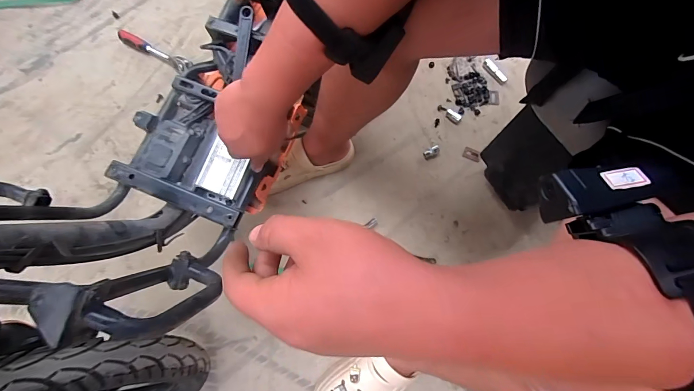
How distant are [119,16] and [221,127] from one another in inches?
33.94

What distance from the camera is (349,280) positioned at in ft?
0.533

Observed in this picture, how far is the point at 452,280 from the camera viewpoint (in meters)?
0.161

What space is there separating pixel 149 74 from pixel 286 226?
0.929 metres

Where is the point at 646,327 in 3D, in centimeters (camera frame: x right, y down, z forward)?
(13.3, 5.9, 14.7)

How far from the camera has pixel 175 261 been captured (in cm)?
40.3

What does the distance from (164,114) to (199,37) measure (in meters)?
0.510

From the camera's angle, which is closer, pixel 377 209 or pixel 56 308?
pixel 56 308

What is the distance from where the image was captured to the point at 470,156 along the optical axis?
81.6 cm

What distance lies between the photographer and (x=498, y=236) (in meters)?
0.739

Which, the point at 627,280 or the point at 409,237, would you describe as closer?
the point at 627,280

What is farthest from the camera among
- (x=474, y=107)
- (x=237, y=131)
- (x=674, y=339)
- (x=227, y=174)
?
(x=474, y=107)

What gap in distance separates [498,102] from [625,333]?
32.70 inches

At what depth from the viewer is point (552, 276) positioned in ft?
0.523

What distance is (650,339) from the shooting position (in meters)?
0.147

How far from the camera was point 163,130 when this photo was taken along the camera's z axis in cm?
54.6

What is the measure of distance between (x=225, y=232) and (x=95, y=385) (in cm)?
23.5

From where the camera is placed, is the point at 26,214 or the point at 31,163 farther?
the point at 31,163

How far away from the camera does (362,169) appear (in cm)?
80.1

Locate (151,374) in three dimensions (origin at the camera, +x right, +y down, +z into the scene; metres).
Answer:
(-0.261, 0.239, 0.438)

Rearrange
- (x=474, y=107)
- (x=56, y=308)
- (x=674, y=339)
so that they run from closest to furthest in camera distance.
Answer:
(x=674, y=339) < (x=56, y=308) < (x=474, y=107)

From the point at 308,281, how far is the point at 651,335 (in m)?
0.158

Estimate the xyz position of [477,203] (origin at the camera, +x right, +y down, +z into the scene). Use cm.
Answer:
(30.7, 2.0, 77.6)
